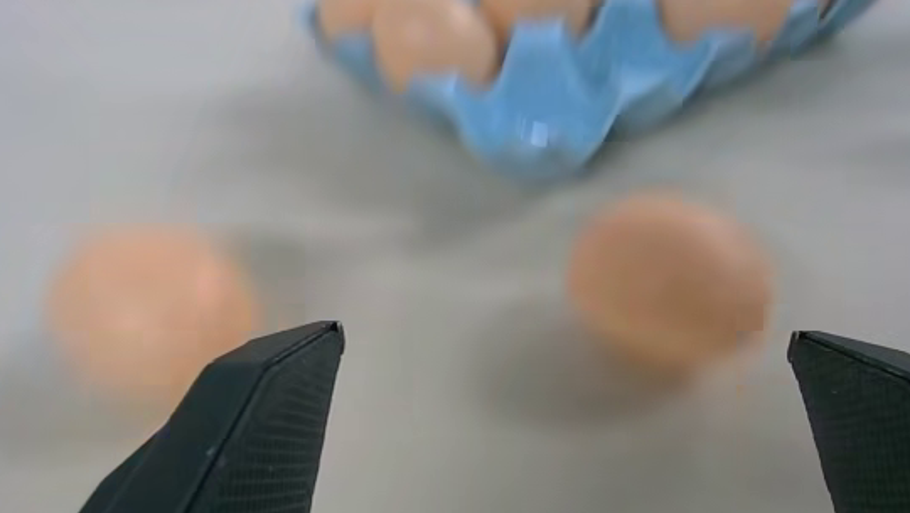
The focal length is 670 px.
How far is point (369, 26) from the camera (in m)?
0.235
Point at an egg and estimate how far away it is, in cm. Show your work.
Position in the image: (668, 279)
Endpoints: (572, 247), (767, 320)
Apparent span = √((767 − 572)² + (320 − 247)²) = 208 px
Real span ≈ 4.9 cm
Depth = focal length × real span ÷ apparent span = 670 × 4.9 ÷ 208 = 15.8 cm
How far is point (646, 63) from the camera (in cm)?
24.7
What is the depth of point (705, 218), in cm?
15.5
